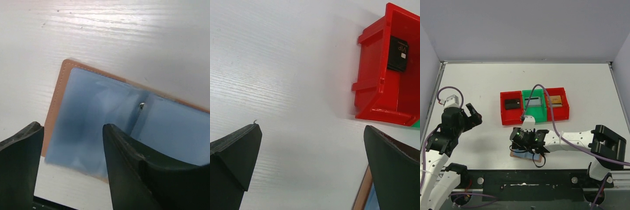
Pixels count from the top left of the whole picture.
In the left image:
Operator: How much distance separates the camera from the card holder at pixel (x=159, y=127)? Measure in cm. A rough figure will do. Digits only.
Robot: 17
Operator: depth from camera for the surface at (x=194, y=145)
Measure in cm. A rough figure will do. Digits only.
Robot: 17
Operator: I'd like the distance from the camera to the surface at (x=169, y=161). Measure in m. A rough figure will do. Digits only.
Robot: 0.08
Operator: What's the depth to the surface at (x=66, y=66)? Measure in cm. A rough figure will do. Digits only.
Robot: 17
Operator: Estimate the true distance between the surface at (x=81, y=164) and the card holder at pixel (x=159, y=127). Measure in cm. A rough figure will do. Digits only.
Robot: 9
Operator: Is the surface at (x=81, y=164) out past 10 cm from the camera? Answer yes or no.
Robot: yes
